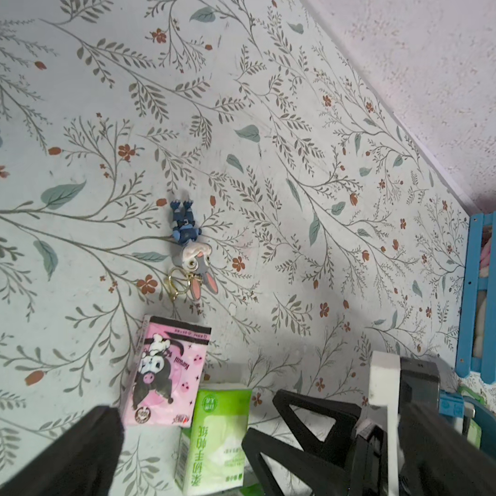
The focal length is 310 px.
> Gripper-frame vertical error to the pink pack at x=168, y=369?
Down: 10.0 cm.
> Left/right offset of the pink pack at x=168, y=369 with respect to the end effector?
Left: 7.7 cm.
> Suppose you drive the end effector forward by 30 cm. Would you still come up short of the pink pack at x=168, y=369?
No.
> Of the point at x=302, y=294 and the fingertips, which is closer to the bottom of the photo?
The fingertips.
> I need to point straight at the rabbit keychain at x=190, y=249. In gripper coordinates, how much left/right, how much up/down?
Left: 6.6 cm / down: 3.2 cm.
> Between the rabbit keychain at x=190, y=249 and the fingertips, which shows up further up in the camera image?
The rabbit keychain at x=190, y=249.
